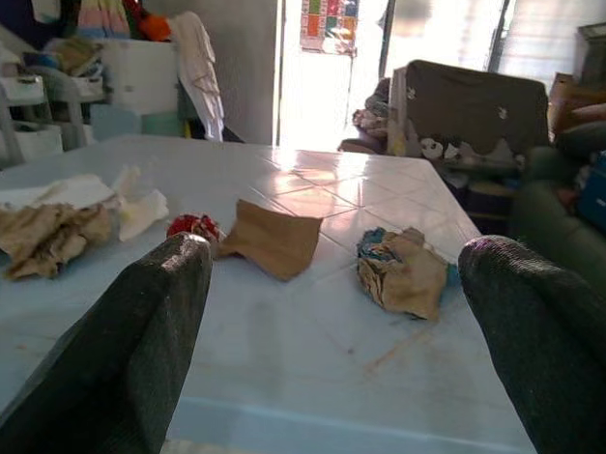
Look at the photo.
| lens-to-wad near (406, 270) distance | 0.340 m |
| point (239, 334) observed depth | 0.293 m |
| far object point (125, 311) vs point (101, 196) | point (101, 196) |
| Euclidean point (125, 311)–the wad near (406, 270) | 0.302 m |
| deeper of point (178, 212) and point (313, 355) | point (178, 212) |
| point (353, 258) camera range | 0.421 m |
